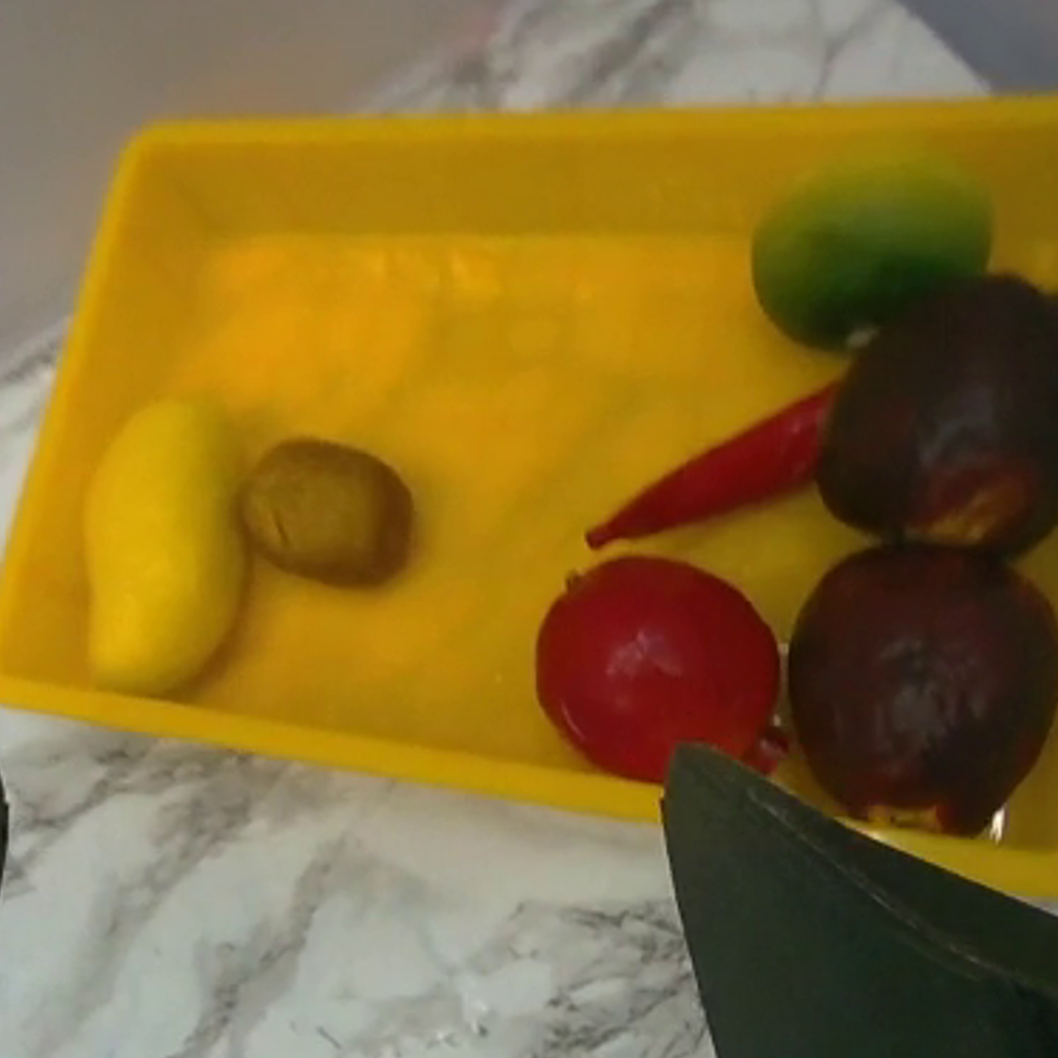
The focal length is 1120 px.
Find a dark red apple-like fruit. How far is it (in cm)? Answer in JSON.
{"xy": [656, 659], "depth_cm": 32.9}
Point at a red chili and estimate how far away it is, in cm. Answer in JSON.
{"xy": [770, 460], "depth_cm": 37.8}
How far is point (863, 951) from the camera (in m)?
0.089
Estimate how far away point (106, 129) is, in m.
0.465
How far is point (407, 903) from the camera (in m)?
0.405
